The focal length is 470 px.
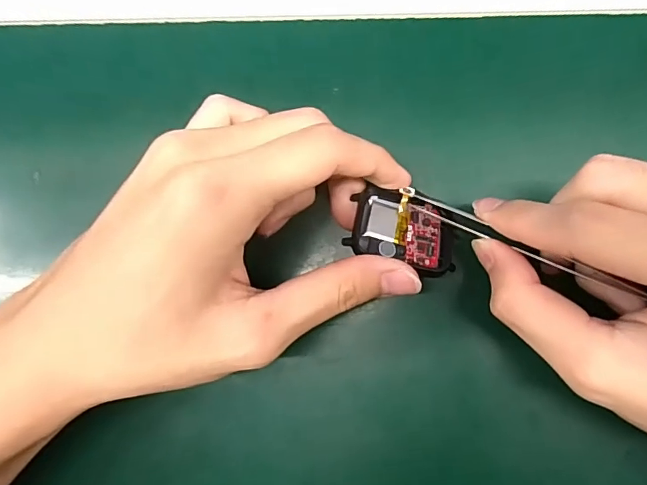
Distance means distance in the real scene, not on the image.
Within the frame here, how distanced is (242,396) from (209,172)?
11.2 cm

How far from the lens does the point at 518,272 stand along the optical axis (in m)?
0.167

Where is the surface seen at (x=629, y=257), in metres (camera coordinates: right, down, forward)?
(0.093, 0.005, 0.131)

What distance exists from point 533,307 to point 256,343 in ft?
0.327

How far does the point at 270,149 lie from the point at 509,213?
91 millimetres

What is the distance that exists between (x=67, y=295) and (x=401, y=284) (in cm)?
11.7

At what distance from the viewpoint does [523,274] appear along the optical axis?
166 mm

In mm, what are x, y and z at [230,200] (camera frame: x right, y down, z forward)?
(-28, -13, 153)

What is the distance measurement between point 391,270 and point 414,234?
0.089ft

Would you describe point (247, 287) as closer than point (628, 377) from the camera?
No

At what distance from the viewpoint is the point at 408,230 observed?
200mm

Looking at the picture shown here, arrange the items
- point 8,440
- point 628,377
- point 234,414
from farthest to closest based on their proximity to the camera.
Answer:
point 234,414
point 8,440
point 628,377

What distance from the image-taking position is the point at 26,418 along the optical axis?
175mm

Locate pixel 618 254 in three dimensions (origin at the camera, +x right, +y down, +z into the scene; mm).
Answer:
(91, 4, 133)

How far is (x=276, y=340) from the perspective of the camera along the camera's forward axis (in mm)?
174

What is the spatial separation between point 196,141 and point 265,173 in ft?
0.091

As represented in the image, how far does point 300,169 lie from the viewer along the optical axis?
6.48 inches

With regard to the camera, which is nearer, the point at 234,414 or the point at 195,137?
the point at 195,137

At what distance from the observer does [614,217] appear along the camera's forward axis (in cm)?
13.6

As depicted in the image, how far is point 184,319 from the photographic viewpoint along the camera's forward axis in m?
0.165

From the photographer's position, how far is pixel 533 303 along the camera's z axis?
160 millimetres

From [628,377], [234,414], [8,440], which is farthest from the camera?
[234,414]

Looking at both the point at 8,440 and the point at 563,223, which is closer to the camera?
the point at 563,223
